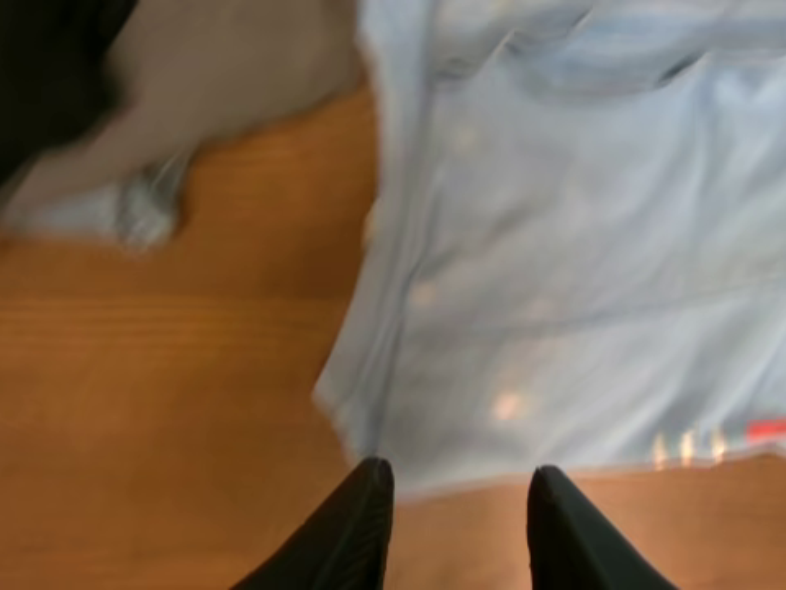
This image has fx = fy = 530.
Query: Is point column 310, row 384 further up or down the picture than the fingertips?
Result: Point column 310, row 384 is further up in the picture.
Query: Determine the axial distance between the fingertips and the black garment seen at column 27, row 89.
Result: Approximately 4.5 inches.
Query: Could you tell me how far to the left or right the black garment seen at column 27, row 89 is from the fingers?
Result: Should be 5.6 inches left.
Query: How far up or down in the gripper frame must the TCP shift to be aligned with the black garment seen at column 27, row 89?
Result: You'd move 2.3 inches up.
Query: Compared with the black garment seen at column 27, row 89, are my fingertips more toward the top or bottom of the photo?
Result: The fingertips are closer to the bottom edge than the black garment seen at column 27, row 89.
